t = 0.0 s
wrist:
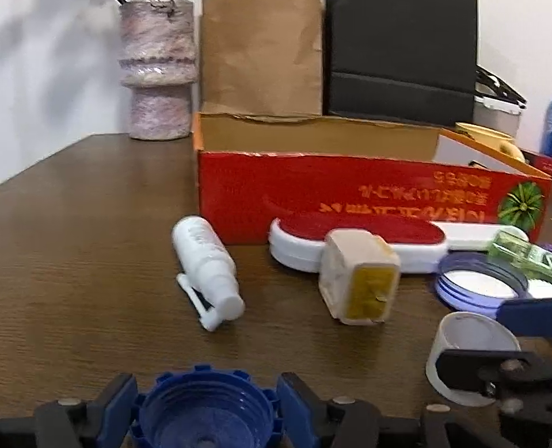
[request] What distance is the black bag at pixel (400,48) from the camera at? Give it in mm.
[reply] 635
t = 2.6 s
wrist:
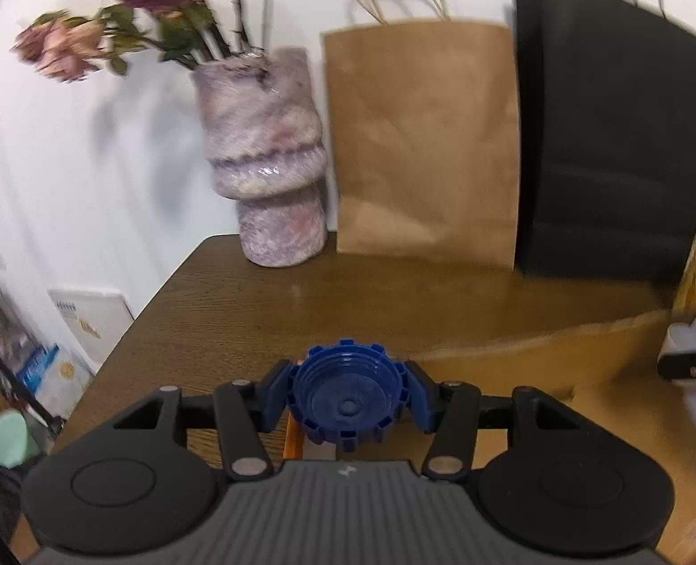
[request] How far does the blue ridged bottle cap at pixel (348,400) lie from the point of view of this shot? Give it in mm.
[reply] 134
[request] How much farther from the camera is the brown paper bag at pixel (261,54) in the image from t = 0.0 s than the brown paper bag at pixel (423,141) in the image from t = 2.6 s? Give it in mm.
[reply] 368
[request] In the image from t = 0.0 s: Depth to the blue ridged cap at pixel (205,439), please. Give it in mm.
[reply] 128
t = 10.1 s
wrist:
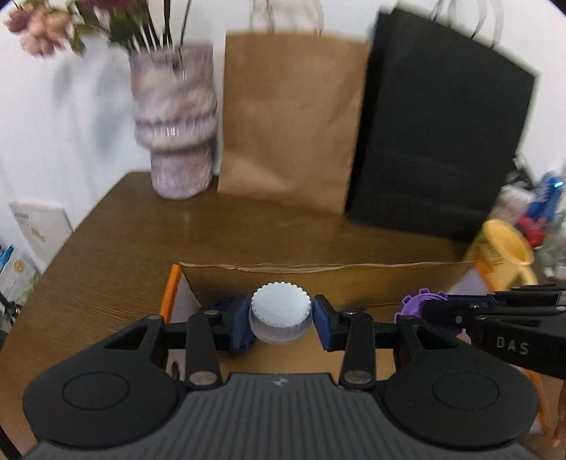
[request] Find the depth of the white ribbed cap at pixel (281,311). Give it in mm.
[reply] 130
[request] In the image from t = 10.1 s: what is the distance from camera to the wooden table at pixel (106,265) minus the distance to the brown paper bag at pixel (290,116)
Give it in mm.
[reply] -57
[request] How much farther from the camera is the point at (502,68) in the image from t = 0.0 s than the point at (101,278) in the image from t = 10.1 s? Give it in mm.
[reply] 471
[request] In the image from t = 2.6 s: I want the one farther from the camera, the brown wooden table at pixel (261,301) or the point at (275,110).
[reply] brown wooden table at pixel (261,301)
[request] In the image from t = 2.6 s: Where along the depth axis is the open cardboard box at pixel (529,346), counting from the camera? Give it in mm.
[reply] 178
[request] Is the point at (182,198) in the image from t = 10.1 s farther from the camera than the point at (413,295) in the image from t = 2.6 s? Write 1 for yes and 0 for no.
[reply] 1
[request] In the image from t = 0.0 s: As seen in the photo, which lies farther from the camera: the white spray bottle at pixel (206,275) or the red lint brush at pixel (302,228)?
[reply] red lint brush
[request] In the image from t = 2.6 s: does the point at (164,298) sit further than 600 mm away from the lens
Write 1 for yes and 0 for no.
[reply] 0
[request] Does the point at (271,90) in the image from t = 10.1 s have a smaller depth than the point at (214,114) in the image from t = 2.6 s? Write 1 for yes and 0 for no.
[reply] 0
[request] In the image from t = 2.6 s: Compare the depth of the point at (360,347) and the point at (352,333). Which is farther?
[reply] point at (352,333)
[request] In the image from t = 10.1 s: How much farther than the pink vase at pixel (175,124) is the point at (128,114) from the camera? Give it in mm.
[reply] 104
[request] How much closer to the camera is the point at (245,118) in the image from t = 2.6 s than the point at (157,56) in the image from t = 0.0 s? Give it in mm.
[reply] 350
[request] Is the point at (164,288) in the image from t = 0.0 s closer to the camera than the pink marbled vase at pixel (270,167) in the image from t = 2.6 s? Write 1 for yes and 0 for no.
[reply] 1
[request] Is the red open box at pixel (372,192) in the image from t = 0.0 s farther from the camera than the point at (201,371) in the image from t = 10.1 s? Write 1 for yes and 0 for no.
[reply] 1
